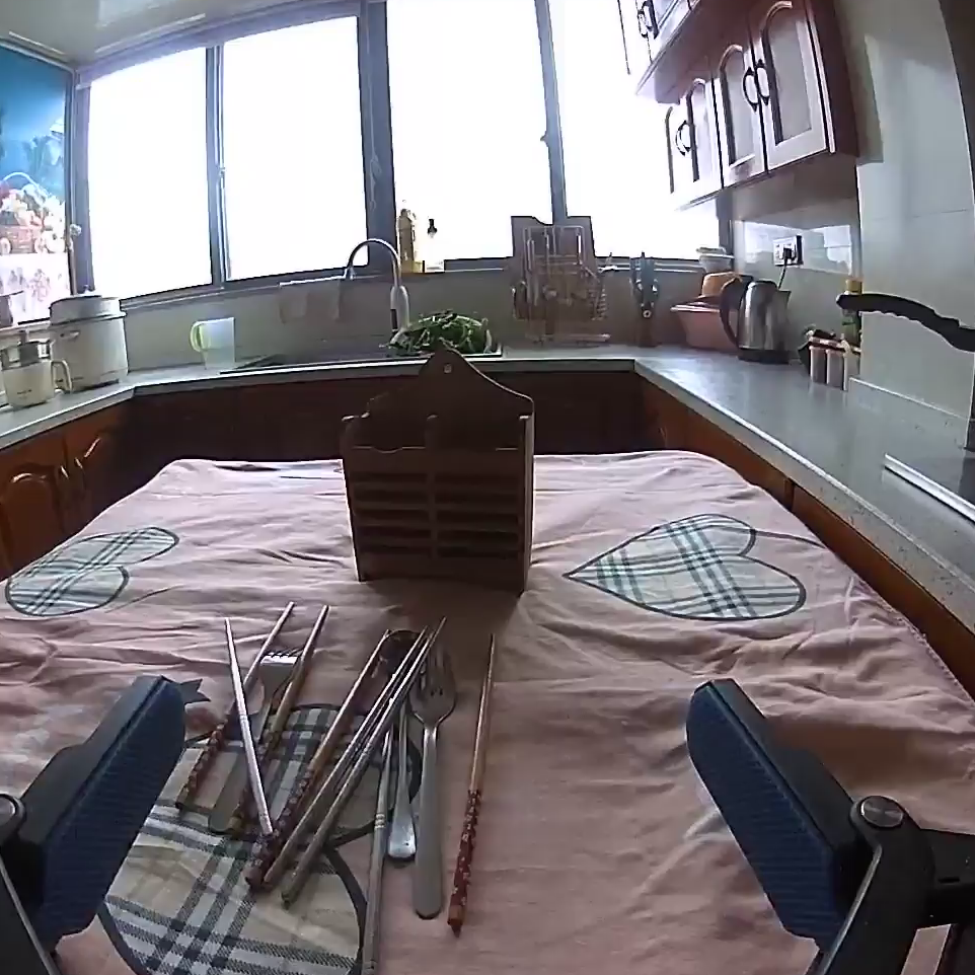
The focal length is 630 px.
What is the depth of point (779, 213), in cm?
158.9
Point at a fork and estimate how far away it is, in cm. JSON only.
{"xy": [432, 700], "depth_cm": 36.0}
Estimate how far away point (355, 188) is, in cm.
216.7
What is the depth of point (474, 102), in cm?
201.7
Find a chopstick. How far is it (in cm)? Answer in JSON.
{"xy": [477, 764], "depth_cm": 30.1}
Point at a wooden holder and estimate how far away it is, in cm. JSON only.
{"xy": [438, 453], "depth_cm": 47.5}
